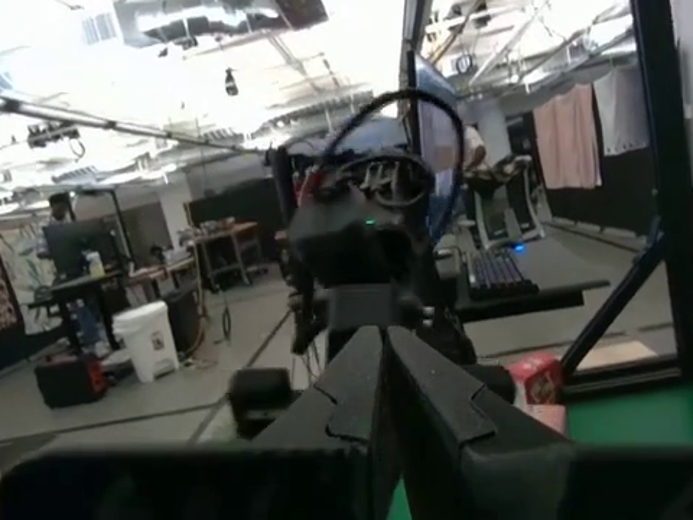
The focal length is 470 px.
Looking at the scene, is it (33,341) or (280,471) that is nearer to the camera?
(280,471)

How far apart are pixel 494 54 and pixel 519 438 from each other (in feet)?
18.315

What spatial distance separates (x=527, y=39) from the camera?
491.4 cm

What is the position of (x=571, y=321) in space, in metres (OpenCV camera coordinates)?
(1.529, 0.419, 3.188)

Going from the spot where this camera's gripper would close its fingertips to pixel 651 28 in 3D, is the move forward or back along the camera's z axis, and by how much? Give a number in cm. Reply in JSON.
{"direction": "forward", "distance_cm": 50.5}

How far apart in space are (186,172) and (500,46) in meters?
3.709

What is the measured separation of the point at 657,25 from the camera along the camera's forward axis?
0.614m

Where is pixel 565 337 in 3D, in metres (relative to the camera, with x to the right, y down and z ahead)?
(1.385, 0.490, 2.965)

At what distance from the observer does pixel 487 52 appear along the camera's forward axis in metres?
4.957

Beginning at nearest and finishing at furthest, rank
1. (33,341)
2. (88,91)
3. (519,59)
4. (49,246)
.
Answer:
(49,246) < (88,91) < (519,59) < (33,341)

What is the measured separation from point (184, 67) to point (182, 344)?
2.840 m

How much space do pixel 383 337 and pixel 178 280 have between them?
17.666 feet

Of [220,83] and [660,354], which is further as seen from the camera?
[220,83]

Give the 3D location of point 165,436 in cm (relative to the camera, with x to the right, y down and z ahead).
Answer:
(-111.3, 108.7, 283.4)

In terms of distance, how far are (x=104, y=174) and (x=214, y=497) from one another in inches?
236.21

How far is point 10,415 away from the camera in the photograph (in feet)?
12.598

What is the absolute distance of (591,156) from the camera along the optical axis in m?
4.902

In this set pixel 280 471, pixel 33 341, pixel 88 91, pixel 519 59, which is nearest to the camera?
pixel 280 471

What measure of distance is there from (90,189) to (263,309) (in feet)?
7.810

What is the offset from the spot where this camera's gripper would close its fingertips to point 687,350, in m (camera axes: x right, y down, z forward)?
(0.491, 0.112, 0.574)

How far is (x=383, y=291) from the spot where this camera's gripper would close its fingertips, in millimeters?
191

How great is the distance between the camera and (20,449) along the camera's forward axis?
3.108 meters

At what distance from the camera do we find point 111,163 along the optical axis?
17.272 ft

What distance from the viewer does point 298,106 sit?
517.1cm

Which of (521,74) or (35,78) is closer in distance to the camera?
(35,78)

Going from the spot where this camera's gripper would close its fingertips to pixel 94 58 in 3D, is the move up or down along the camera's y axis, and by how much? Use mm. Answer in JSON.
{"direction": "up", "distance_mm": 1800}

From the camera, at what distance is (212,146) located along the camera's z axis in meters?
5.370
